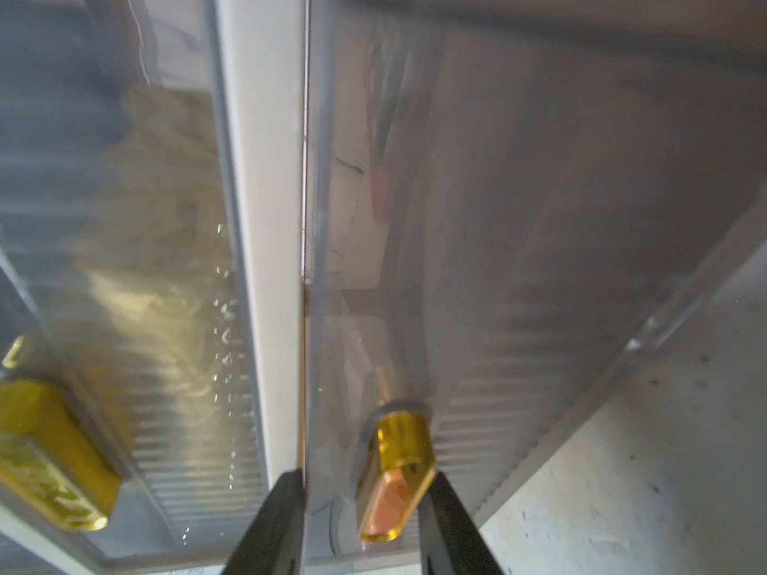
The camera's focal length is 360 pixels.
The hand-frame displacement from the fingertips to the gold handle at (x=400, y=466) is 0.01 m to the right, 0.01 m up and 0.01 m back.
